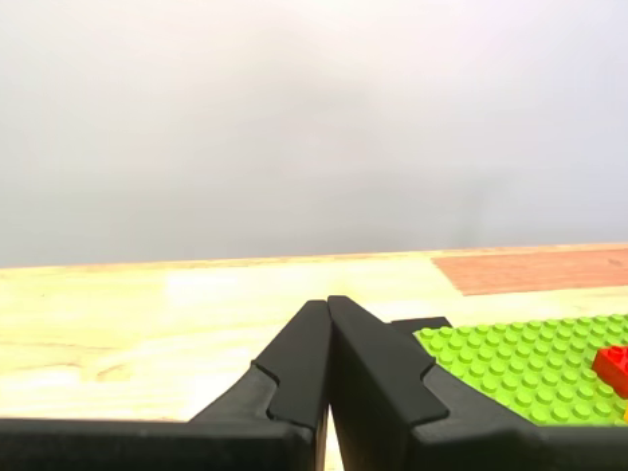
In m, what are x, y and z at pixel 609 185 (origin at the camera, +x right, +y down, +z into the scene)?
(0.677, -0.115, 1.250)

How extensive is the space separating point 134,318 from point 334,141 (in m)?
0.710

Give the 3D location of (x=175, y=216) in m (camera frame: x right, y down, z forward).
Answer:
(-0.275, -0.037, 1.028)

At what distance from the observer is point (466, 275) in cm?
52.8

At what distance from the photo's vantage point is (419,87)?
1045mm

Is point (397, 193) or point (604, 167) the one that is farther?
point (604, 167)

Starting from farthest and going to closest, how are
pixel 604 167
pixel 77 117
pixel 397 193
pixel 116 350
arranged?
pixel 604 167
pixel 397 193
pixel 77 117
pixel 116 350

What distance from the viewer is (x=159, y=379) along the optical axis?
0.349 meters

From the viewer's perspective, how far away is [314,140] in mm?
1037

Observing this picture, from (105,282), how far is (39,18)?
23.97 inches

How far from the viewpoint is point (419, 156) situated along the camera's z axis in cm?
110.6

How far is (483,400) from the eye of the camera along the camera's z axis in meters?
0.065

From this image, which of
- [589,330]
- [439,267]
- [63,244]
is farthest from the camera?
[63,244]

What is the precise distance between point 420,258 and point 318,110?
0.540 meters

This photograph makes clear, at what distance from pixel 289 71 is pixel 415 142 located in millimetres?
302

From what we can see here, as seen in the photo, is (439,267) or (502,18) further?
(502,18)

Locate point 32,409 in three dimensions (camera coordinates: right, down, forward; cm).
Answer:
(-17.3, 10.7, 31.3)

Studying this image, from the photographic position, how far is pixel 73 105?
89.6cm

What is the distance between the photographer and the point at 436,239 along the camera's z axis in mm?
1200

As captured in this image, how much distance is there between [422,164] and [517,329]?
0.713 meters

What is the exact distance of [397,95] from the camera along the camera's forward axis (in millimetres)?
1041

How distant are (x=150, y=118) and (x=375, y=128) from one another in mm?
434

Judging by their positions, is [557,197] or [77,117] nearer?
[77,117]
